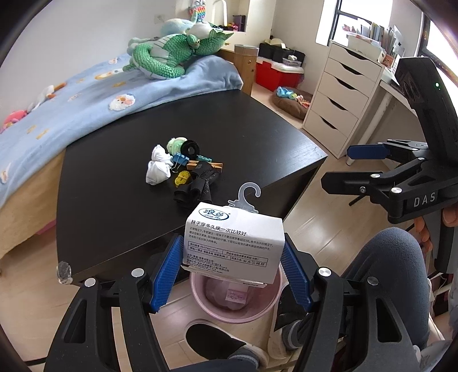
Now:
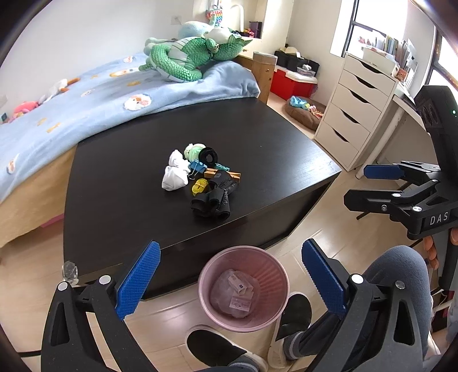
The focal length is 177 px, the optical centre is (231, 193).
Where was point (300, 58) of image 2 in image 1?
[285, 49]
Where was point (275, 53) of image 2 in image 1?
[260, 45]
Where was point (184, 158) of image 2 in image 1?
[166, 152]
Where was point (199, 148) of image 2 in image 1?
[181, 142]
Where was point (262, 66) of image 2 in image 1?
[244, 58]
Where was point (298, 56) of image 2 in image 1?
[283, 47]
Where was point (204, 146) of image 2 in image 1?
[185, 139]
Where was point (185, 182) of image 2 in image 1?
[168, 175]
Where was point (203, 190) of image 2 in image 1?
[185, 181]
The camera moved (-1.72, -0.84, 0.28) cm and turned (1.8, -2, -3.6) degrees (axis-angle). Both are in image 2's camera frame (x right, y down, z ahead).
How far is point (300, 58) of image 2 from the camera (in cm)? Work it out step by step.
Match in image 1: (285, 49)
Lens distortion: too large to triangulate
Estimated depth ≈ 117.4 cm
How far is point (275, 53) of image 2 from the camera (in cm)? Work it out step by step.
Match in image 1: (260, 45)
Lens distortion: too large to triangulate
Estimated depth ≈ 128.9 cm
